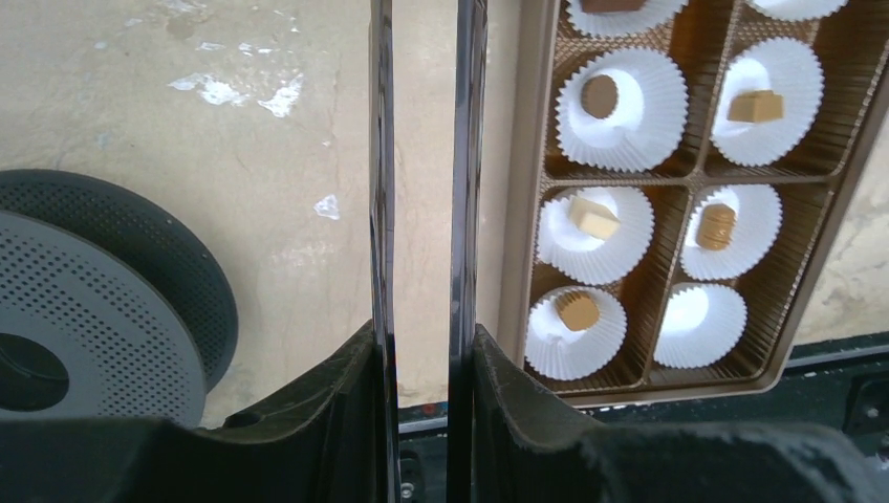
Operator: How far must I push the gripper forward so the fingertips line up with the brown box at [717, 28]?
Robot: 0.167 meters
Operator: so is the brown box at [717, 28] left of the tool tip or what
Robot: No
